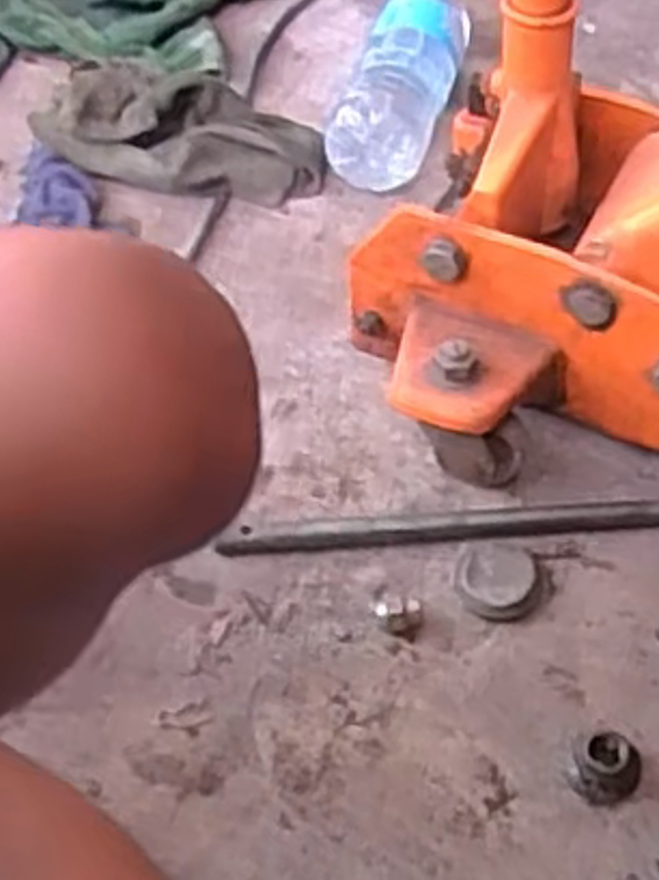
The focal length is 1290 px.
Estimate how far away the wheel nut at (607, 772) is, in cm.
70.2
